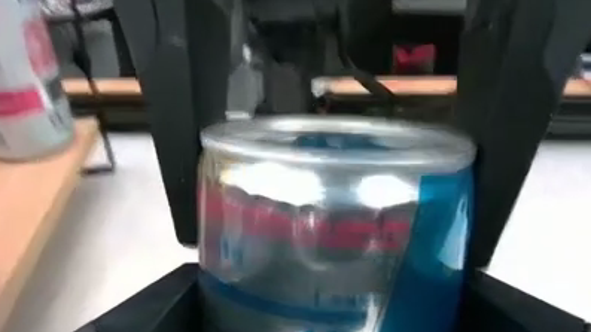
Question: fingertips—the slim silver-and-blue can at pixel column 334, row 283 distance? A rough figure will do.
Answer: roughly 0.03 metres

